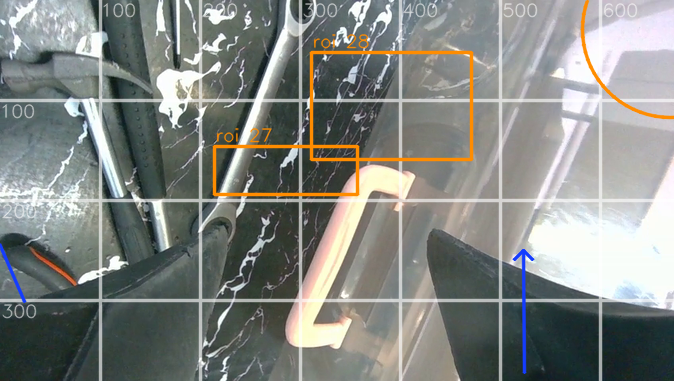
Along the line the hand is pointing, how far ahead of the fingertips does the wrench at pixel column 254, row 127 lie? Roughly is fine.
14 cm.
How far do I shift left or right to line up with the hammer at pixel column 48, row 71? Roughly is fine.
14 cm left.
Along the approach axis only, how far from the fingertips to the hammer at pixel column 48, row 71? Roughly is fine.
8 cm.
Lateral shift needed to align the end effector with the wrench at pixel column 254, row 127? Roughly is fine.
6 cm left.
